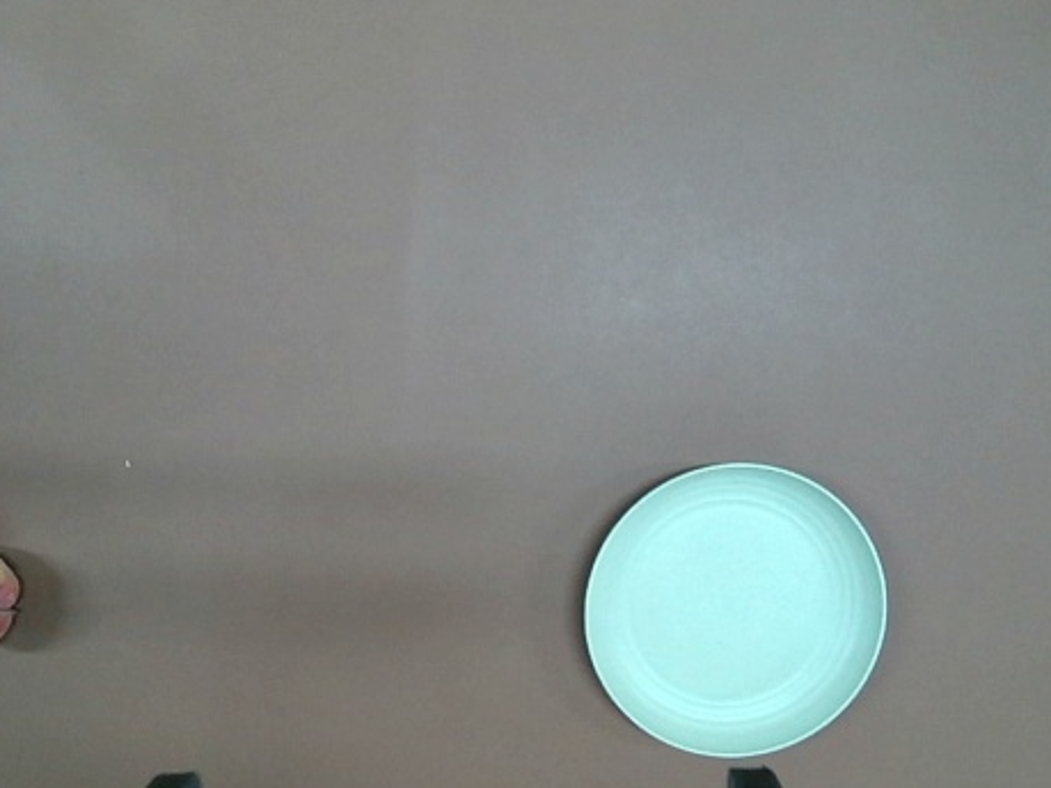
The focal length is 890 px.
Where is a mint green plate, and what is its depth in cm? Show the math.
Pixel: (736, 592)
Edge pixels: (585, 610), (884, 610)
Span in the image = 884 - 585 = 299 px
True span ~ 22.2 cm
Distance = focal length * true span / span in the image = 890 * 22.2 / 299 = 66.1 cm
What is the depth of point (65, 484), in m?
0.671
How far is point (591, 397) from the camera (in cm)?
65.7
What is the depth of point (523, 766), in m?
0.694
